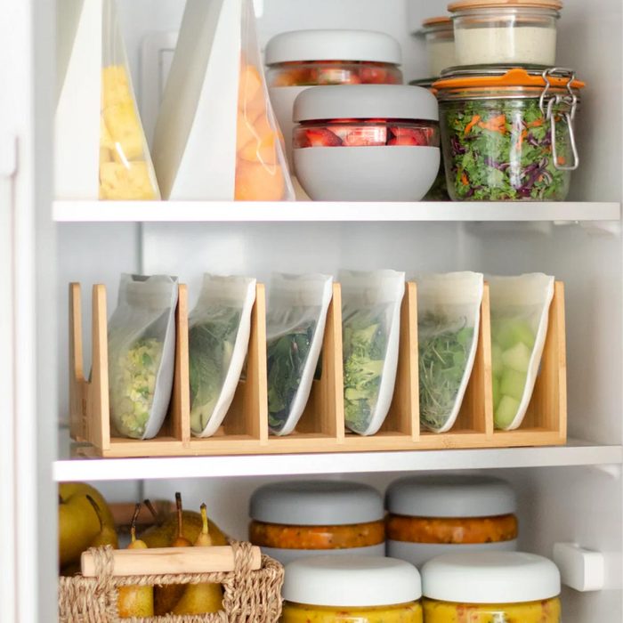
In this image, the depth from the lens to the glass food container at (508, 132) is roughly 1.87 meters.
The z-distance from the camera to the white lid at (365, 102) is 1.83 meters.
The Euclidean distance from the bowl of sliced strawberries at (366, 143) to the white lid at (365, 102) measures 0.04 meters.
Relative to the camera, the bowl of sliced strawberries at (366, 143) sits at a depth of 1.85 meters.
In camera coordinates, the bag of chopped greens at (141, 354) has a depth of 1.82 meters.
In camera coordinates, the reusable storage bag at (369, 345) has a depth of 1.86 meters.
